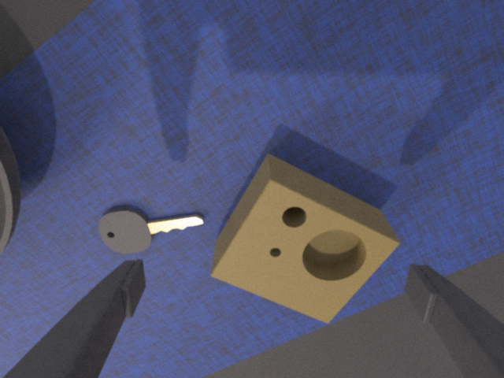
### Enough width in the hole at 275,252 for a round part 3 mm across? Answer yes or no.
Yes.

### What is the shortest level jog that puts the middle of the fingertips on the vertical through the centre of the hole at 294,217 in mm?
Roughly 14 mm.

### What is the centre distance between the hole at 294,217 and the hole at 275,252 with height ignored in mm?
Roughly 21 mm.

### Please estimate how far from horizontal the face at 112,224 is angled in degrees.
Roughly 0 deg.

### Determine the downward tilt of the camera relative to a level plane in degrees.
Roughly 63 deg.

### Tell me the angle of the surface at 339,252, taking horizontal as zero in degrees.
Roughly 0 deg.

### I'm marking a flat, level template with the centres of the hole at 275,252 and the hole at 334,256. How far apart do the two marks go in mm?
Roughly 28 mm.

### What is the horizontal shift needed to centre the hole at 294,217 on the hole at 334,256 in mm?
Roughly 30 mm.

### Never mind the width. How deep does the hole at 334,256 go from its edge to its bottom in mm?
Roughly 13 mm.

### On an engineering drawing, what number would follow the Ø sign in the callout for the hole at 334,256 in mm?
Roughly 30 mm.

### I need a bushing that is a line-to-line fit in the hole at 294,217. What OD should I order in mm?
Roughly 11 mm.

